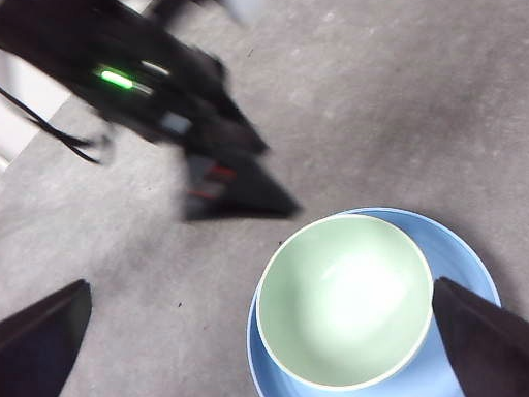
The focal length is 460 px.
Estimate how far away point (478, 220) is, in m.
0.394
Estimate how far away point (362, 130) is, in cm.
50.2
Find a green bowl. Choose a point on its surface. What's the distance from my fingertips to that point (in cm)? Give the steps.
Where the fingertips would meet: at (265, 293), depth: about 12.3 cm
Green bowl: at (343, 306), depth: about 39.9 cm
Ahead = object depth - fingertip depth = 39.9 - 12.3 = 27.6 cm
Right of the fingertips: about 6.9 cm
Down from the fingertips: about 7.7 cm
Straight-line distance = sqrt(ahead^2 + right^2 + down^2) = sqrt(27.6^2 + 6.9^2 + 7.7^2) = 29.5 cm
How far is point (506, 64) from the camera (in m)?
0.470
